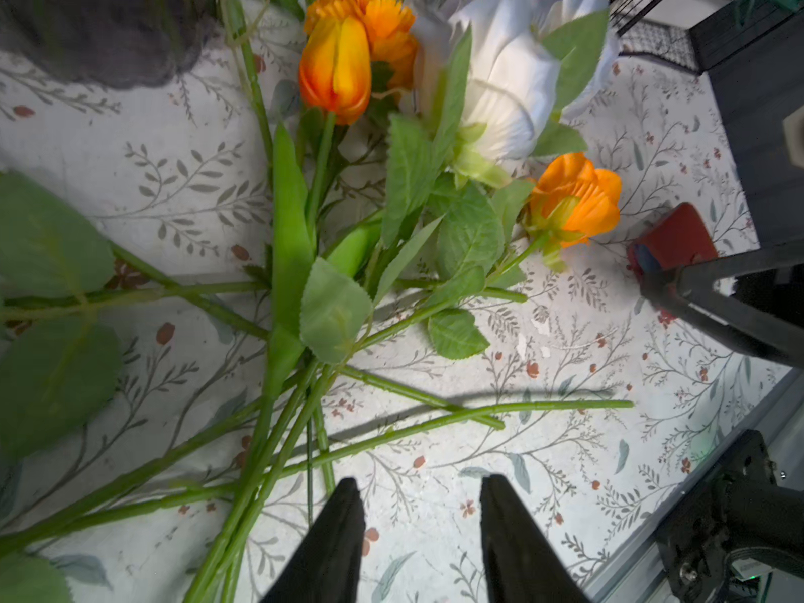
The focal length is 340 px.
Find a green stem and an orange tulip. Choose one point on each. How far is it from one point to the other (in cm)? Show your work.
Green stem: pixel (390, 386), depth ≈ 19.8 cm
Orange tulip: pixel (336, 66), depth ≈ 14.8 cm
Gap in the image plane ≈ 14.4 cm
Depth gap = 19.8 - 14.8 = 5.0 cm
Straight-line distance = √(gap in the image plane² + depth gap²) = √(14.4² + 5.0²) = 15.2 cm
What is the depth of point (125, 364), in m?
0.150
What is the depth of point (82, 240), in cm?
13.8
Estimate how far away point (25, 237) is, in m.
0.127
